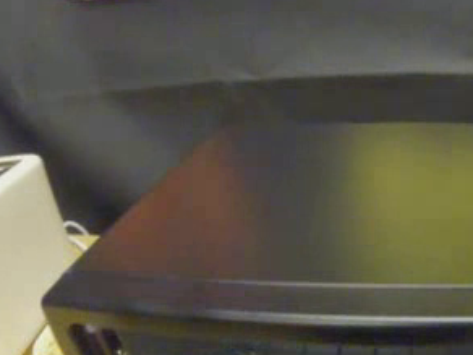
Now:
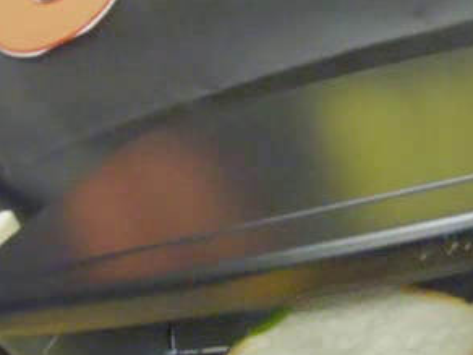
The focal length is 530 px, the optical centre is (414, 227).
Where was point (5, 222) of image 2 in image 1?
[32, 169]
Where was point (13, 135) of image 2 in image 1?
[37, 73]
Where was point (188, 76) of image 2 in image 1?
[235, 60]
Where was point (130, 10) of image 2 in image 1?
out of view
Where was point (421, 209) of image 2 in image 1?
out of view
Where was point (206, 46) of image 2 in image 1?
[261, 35]
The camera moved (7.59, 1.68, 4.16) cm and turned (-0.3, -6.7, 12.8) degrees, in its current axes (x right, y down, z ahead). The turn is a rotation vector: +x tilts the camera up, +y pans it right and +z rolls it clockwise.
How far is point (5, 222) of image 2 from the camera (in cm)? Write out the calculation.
Same point in image 1: (32, 169)
Lens distortion: too large to triangulate
Depth by eye ≈ 38.9 cm
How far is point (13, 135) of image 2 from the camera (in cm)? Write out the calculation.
Same point in image 1: (37, 73)
Lens distortion: too large to triangulate
Depth by eye ≈ 58.5 cm
